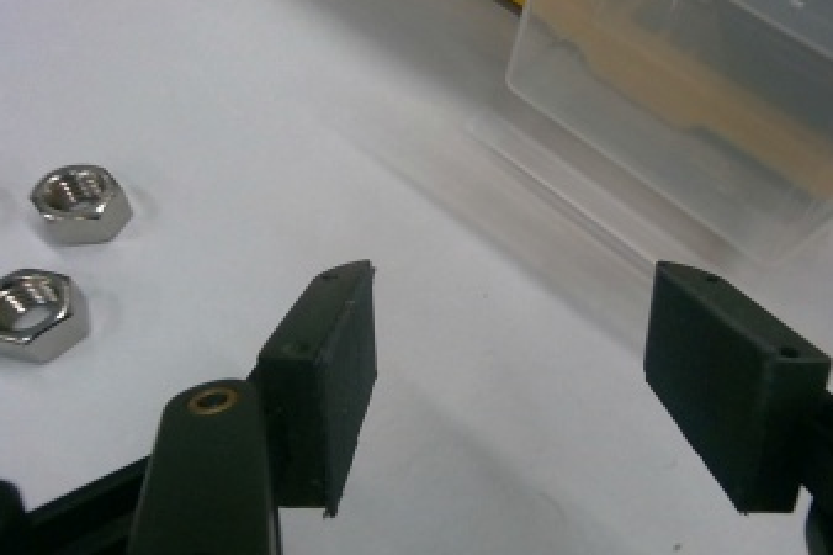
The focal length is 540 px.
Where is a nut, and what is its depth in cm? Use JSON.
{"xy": [30, 309], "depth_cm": 14.3}
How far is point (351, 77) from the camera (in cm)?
21.9
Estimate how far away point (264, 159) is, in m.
0.187
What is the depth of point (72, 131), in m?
0.178
